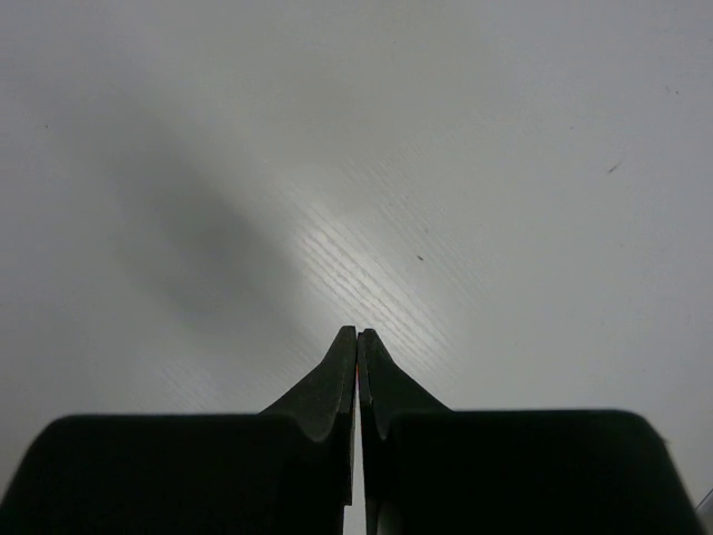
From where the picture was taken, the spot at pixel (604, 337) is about 33 cm away.
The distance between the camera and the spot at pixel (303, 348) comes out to 29 cm.
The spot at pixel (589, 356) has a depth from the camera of 33 cm.
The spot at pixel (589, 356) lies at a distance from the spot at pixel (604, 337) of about 2 cm.
